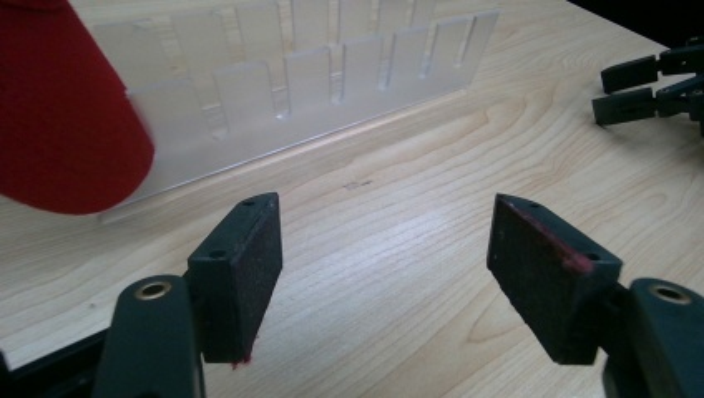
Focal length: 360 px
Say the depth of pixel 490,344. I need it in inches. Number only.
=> 8.0
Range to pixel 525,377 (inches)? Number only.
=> 7.6
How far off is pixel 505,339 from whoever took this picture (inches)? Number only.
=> 8.1
